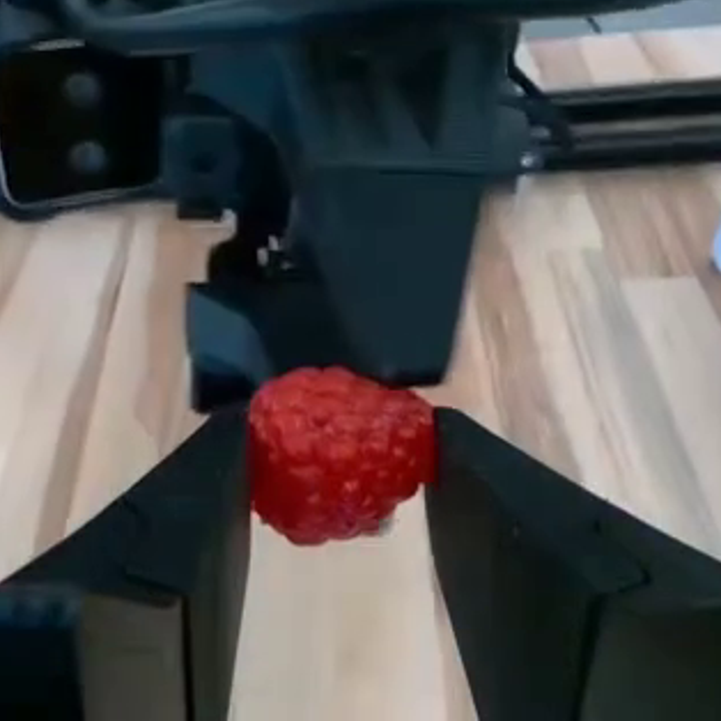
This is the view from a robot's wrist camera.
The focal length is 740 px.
Relative to the camera, the red raspberry seen at (343, 444) sits at a depth of 3.5 in.
The span of the red raspberry seen at (343, 444) from edge to edge is 0.9 in.
